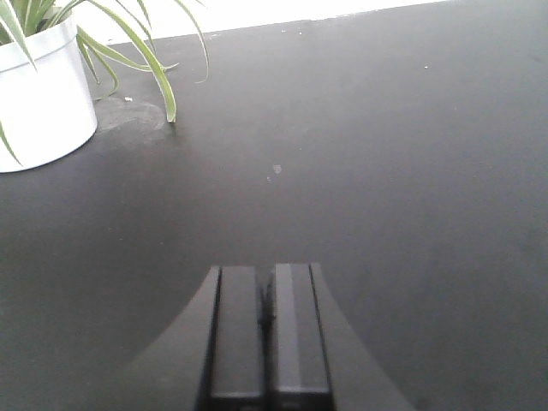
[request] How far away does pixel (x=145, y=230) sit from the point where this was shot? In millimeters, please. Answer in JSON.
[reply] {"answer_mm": 356}
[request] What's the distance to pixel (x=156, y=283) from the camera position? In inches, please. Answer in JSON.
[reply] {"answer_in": 12.0}
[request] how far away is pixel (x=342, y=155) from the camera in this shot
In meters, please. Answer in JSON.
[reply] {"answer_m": 0.407}
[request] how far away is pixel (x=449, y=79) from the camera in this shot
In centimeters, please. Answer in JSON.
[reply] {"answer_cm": 50.6}
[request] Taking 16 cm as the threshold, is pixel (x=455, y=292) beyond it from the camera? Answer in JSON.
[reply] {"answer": true}
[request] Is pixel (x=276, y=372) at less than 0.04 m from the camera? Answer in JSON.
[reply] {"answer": false}
